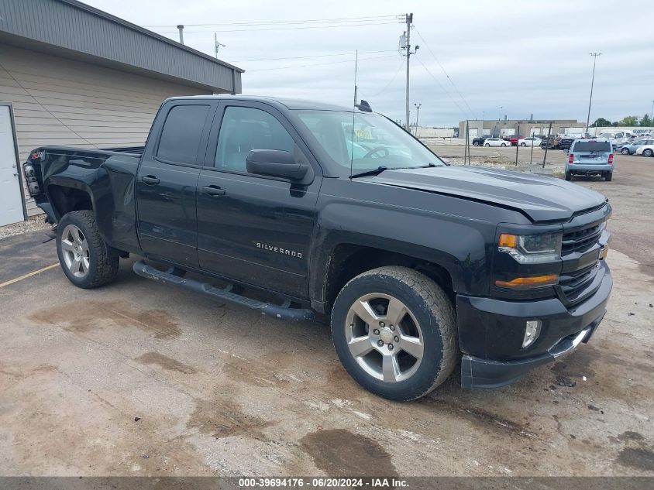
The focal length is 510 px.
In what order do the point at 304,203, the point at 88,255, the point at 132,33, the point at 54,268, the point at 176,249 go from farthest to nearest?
the point at 132,33 → the point at 54,268 → the point at 88,255 → the point at 176,249 → the point at 304,203

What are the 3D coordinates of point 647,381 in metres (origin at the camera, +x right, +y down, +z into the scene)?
(2.36, 1.00, 3.77)

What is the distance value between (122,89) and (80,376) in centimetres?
1098

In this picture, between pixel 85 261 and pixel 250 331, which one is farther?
pixel 85 261

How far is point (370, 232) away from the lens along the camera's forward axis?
10.8 ft

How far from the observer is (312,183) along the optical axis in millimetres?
3654

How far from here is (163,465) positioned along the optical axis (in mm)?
2778

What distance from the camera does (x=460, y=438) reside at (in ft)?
10.1

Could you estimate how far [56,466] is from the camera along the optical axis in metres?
2.77

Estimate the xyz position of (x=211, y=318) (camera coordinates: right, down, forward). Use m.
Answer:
(-1.11, 0.70, 4.91)

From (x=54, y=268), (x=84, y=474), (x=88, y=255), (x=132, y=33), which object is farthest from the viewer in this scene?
(x=132, y=33)

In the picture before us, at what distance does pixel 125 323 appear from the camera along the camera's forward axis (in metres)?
4.74

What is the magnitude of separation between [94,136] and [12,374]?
9605 mm

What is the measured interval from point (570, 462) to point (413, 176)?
2044mm

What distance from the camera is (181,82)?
15.4 metres

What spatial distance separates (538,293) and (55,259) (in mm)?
6449

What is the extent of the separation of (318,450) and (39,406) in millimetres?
1874

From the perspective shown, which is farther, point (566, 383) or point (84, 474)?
point (566, 383)

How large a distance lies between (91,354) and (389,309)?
2459 mm

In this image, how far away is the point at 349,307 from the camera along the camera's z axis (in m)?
3.48

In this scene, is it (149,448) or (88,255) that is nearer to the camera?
(149,448)

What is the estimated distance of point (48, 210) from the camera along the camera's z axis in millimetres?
5952

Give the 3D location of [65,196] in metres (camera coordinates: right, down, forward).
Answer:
(-2.98, -0.56, 5.84)
